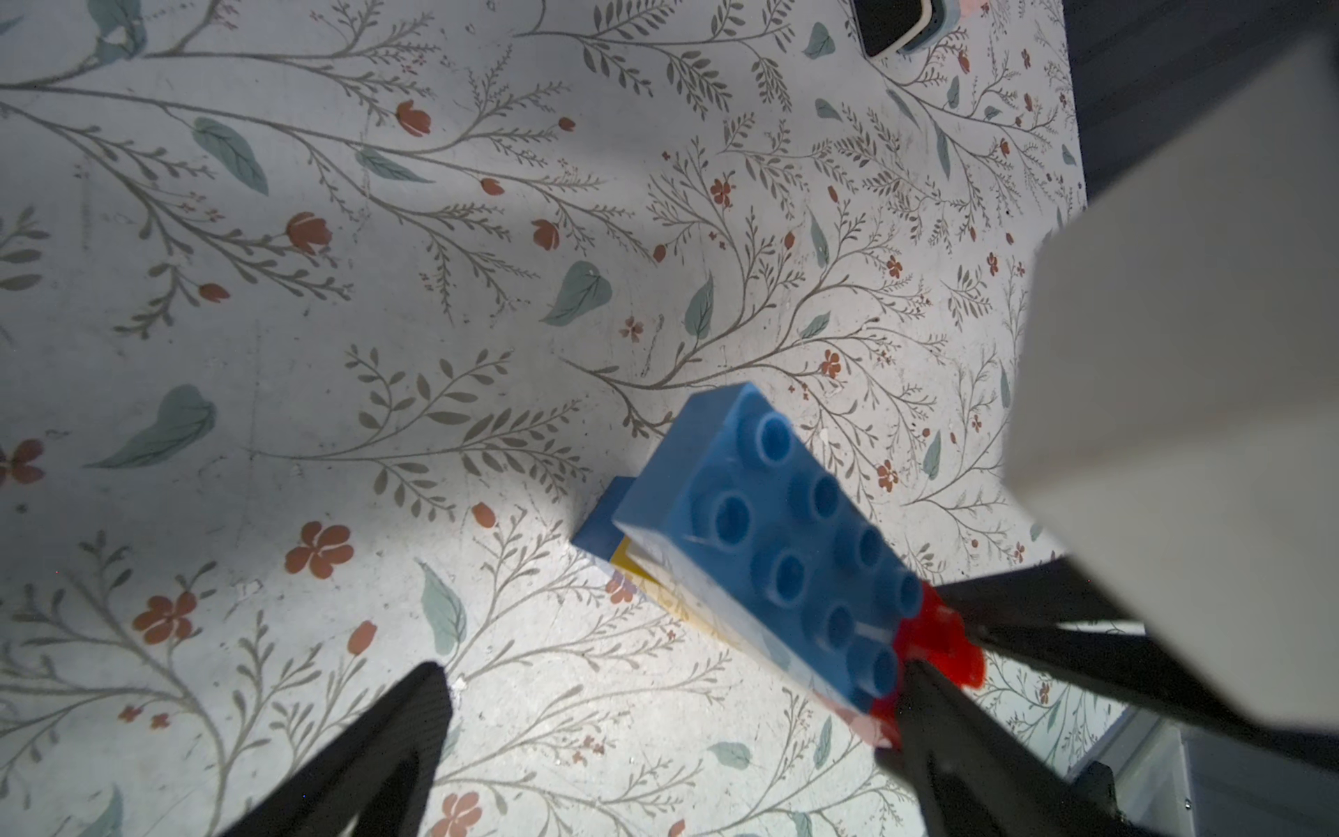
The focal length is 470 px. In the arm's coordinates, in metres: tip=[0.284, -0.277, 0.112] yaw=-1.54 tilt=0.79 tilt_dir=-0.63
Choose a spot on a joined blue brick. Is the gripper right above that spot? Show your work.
Joined blue brick: at (736, 510)
Going straight down, the gripper lands at: (535, 592)
Offset right in the picture ≈ -0.001 m
Offset up in the picture ≈ 0.033 m
Picture right, in the arm's axes = (cos(yaw), sin(yaw)) = (cos(-1.54), sin(-1.54)) = (0.031, -1.000)
Picture up, in the arm's axes = (-sin(yaw), cos(yaw)) = (1.000, 0.031)
Move = offset right * picture right + offset up * picture up = -0.001 * (0.031, -1.000) + 0.033 * (1.000, 0.031) = (0.033, 0.002) m
Target = tip + move = (0.284, -0.277) + (0.033, 0.002) = (0.317, -0.275) m
Length of the move = sqrt(0.033^2 + 0.002^2) = 0.033 m
Lined up (within 0.02 m)? 0.033 >= 0.02, so no
